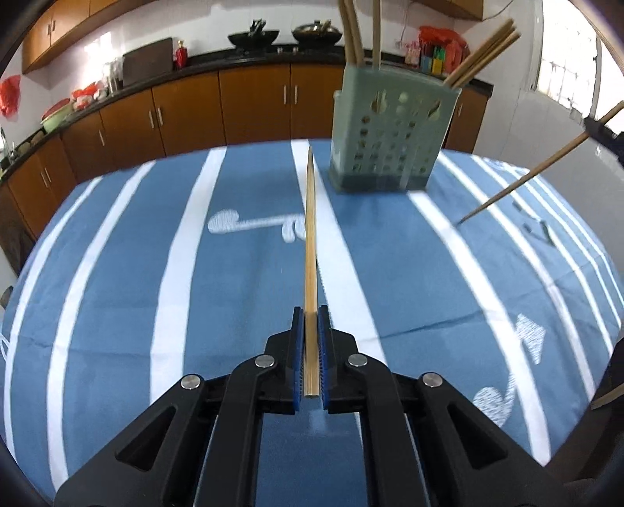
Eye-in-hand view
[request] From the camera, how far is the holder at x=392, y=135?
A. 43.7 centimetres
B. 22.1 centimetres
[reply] B
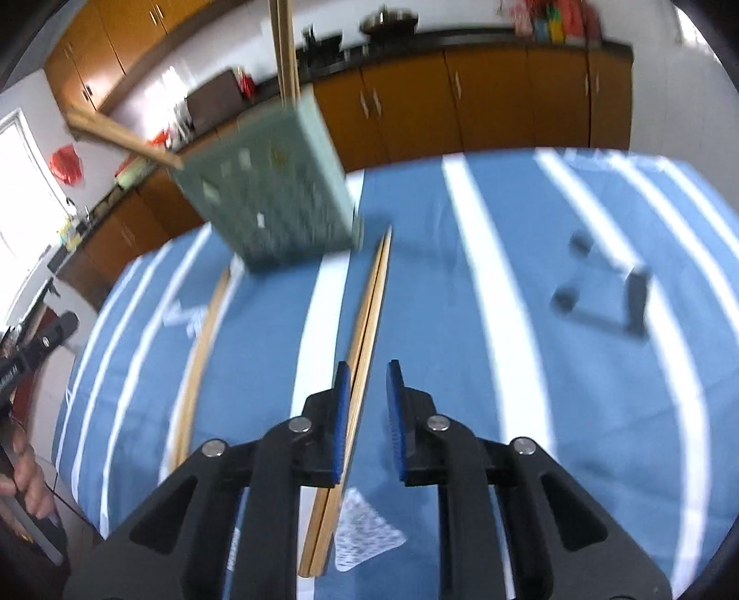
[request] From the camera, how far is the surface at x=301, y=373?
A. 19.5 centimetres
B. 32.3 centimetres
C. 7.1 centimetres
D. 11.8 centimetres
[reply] A
